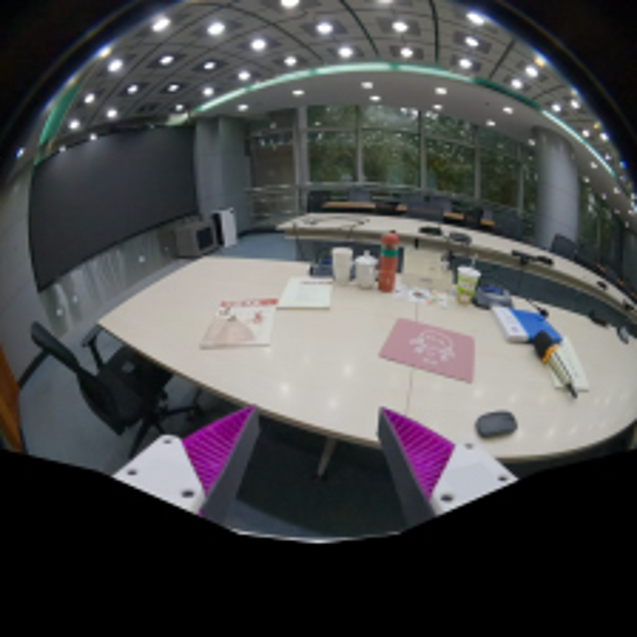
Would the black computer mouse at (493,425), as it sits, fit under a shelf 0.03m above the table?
yes
